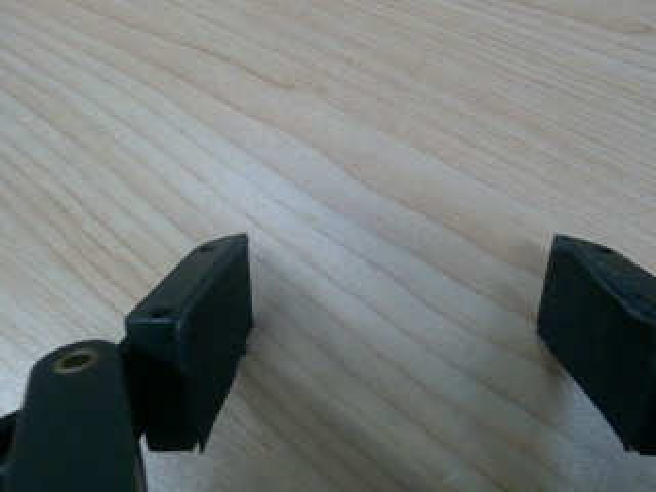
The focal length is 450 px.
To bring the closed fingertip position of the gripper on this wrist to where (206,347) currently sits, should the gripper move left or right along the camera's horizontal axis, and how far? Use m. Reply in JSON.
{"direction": "left", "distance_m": 0.035}

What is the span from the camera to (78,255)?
11.8 centimetres

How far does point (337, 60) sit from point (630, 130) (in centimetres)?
9.5

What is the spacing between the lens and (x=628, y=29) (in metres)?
0.151

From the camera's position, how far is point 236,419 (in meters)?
0.097

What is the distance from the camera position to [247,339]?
10.2cm

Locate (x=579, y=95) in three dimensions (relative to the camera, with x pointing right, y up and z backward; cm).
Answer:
(8.0, 4.8, -13.7)

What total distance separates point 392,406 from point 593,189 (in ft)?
0.268

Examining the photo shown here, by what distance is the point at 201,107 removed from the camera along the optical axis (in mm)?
142

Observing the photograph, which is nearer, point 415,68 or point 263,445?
point 263,445

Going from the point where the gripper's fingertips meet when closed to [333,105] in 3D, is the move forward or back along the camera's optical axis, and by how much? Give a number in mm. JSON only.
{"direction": "forward", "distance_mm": 28}

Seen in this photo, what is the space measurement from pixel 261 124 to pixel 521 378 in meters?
0.100

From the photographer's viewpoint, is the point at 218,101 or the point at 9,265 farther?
the point at 218,101

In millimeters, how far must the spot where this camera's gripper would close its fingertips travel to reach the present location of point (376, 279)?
4

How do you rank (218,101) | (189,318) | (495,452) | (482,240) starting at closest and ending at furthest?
(189,318) < (495,452) < (482,240) < (218,101)

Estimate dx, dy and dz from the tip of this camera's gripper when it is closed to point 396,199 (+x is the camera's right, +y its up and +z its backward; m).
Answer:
(0.004, 0.019, -0.010)

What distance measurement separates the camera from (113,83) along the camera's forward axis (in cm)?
14.9

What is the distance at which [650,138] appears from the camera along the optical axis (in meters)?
0.127

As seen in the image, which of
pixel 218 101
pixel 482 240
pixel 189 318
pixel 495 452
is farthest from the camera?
pixel 218 101

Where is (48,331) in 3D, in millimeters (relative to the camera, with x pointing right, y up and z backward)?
(-66, -20, -109)

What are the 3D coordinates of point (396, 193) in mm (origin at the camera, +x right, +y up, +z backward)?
(19, 14, -122)

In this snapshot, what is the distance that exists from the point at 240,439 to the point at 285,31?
133 mm

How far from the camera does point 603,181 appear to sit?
121mm

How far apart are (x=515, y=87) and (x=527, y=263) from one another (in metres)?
0.064

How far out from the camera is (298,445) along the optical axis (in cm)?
9.3

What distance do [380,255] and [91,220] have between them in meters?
0.078

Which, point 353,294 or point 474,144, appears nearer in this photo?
point 353,294
